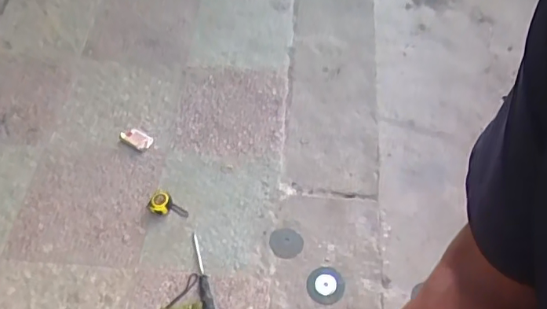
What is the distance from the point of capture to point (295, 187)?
1634mm

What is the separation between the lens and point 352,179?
5.504ft

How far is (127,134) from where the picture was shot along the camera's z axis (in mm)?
1743

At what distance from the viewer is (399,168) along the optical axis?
172.1 centimetres

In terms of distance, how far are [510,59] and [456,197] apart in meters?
0.750

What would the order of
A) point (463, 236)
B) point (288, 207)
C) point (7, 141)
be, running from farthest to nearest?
point (7, 141), point (288, 207), point (463, 236)

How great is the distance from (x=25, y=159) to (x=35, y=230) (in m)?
0.284

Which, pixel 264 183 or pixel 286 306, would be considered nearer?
pixel 286 306

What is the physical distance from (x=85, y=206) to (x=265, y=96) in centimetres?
68.7

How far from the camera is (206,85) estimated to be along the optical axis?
1.874m

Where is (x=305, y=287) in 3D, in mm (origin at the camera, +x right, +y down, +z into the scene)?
(89, 367, 1465)

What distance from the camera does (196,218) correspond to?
1.583m

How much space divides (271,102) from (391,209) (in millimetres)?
544

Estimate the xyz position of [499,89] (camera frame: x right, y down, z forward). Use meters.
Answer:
(0.865, -0.249, 2.028)

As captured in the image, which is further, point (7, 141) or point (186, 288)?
point (7, 141)

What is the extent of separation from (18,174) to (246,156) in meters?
0.730

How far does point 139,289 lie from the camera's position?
4.813 feet

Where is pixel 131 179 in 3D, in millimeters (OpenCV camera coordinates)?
(-446, 79, 1668)

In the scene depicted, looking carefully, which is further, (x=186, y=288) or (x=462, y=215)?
(x=462, y=215)

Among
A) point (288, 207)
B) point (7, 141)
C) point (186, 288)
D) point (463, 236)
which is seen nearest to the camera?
point (463, 236)

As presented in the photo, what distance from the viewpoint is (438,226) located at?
160.8 cm

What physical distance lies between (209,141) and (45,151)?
21.29 inches

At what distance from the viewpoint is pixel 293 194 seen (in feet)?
5.316
